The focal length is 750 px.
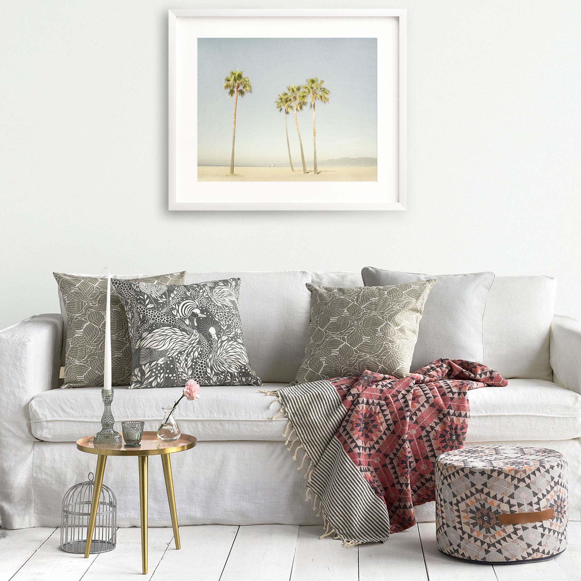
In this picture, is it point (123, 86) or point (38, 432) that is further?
point (123, 86)

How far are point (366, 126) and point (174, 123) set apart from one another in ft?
3.01

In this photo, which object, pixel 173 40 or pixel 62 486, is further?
pixel 173 40

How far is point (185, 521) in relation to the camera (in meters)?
2.63

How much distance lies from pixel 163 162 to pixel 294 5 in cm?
98

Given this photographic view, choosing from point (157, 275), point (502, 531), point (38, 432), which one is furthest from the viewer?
point (157, 275)

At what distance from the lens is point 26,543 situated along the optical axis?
8.17ft

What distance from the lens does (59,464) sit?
264 cm

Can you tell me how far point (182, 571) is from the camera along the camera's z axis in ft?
7.32

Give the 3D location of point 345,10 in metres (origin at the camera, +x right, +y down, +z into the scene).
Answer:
(0.26, -1.33, 3.53)

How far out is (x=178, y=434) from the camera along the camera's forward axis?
2317mm

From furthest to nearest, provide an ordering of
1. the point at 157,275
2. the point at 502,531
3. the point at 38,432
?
the point at 157,275 > the point at 38,432 > the point at 502,531

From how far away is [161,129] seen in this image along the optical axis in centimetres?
359

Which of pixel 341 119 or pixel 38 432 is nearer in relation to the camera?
pixel 38 432

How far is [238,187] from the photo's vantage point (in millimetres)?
3597

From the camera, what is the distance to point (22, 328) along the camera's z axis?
2.84m

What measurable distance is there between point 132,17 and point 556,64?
203 centimetres

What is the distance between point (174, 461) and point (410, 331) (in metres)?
1.00

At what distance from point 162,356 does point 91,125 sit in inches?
54.3

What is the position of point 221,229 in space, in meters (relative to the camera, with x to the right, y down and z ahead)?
(-0.33, -0.29, 3.61)

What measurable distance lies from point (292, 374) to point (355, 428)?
24.7 inches

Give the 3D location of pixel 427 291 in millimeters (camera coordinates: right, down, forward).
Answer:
(536, 2, 2948)

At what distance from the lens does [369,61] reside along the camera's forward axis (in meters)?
3.59
